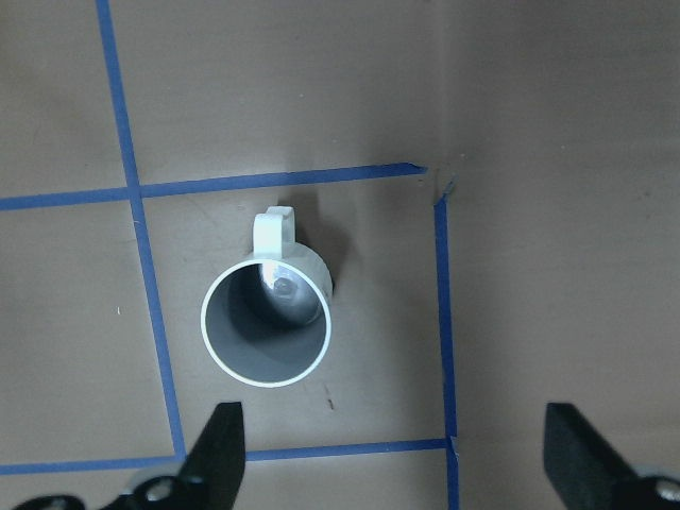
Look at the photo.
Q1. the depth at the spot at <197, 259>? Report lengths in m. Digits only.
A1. 0.403

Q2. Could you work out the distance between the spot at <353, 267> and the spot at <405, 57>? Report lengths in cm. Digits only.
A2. 16.4

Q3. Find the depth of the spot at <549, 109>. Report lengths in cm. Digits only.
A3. 37.1

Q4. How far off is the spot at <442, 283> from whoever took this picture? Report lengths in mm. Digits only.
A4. 404

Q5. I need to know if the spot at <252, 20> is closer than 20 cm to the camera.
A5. No

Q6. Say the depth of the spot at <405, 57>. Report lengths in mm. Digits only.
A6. 364

